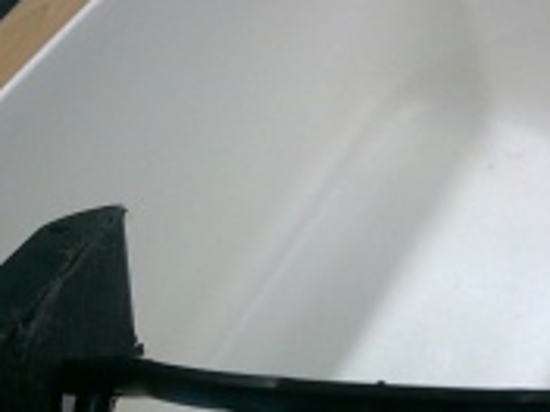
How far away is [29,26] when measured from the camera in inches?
16.35

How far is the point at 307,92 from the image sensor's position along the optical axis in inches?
10.56

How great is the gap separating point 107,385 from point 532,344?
0.214 m

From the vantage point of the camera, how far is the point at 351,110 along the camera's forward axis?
300 millimetres

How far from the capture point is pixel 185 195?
0.754 feet

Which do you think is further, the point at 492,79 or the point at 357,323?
the point at 492,79

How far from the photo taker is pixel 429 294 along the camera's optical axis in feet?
0.898

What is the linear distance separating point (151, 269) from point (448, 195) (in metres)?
0.140

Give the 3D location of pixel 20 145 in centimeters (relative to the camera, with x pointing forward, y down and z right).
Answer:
(16.6, -1.4, -6.0)

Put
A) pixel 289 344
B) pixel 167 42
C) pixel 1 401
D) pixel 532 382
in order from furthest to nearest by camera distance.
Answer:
pixel 289 344
pixel 532 382
pixel 167 42
pixel 1 401

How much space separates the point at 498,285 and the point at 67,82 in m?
0.184

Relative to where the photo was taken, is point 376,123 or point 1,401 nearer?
point 1,401

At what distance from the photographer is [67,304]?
8.4cm

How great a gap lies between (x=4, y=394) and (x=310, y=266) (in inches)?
8.69

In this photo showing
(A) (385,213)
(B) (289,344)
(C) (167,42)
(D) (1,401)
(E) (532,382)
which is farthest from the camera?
(A) (385,213)

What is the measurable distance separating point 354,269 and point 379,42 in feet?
0.313

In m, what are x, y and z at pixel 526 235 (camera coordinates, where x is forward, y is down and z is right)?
(0.283, 0.013, 0.107)

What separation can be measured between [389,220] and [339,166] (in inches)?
1.29

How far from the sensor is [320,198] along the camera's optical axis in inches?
11.81

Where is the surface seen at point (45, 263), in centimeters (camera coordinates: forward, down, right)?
(8.9, 0.8, -3.0)

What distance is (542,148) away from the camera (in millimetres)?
304

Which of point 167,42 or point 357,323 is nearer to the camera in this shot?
point 167,42

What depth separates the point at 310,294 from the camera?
0.282m
